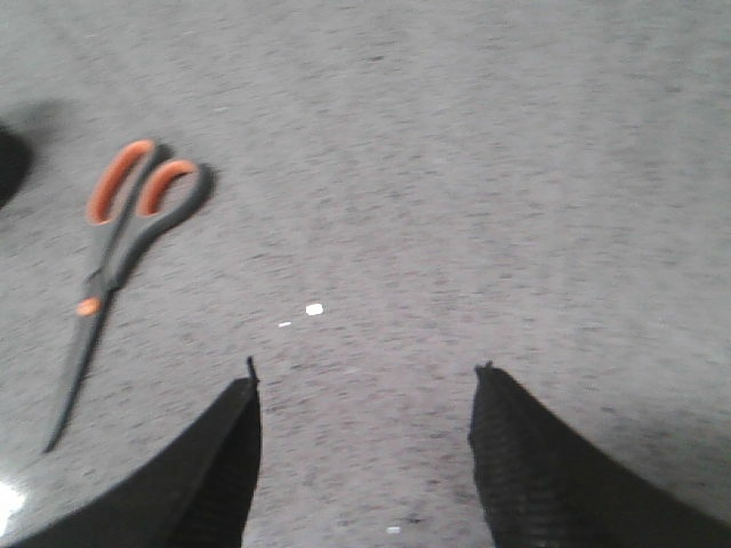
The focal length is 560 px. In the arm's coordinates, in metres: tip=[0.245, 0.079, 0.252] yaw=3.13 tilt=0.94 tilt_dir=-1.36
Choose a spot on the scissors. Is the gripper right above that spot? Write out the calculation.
Scissors: pixel (128, 223)
Going straight down, the gripper lands at: (473, 506)
Error right in the picture ≈ -0.185 m
Error up in the picture ≈ 0.168 m
Picture right, in the arm's axes = (cos(yaw), sin(yaw)) = (cos(3.13), sin(3.13)) = (-1.000, 0.012)
Picture up, in the arm's axes = (-sin(yaw), cos(yaw)) = (-0.012, -1.000)
Move = error right * picture right + error up * picture up = -0.185 * (-1.000, 0.012) + 0.168 * (-0.012, -1.000) = (0.183, -0.170) m
Goal = tip + move = (0.245, 0.079) + (0.183, -0.170) = (0.428, -0.091) m
Distance to move = sqrt(0.183^2 + (-0.170)^2) = 0.250 m
Lined up (within 0.02 m)? 0.250 >= 0.02, so no
